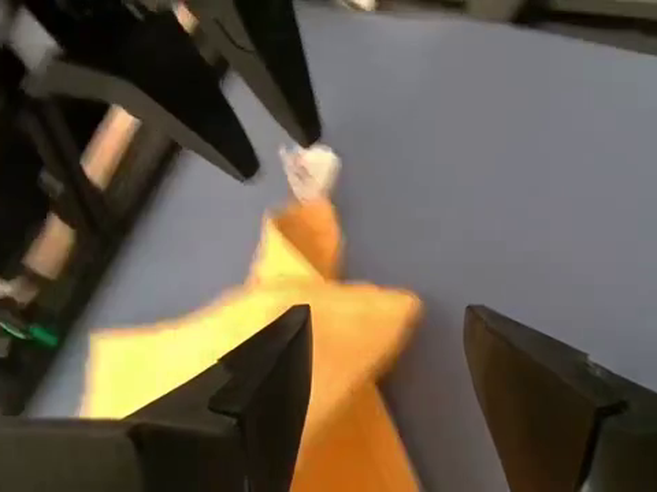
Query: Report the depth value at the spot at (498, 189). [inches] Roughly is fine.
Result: 6
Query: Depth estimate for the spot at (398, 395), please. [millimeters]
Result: 156
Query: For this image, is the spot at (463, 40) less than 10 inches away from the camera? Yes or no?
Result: Yes
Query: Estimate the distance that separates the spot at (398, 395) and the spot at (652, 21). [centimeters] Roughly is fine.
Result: 15
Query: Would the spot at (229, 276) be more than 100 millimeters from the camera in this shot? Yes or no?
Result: Yes
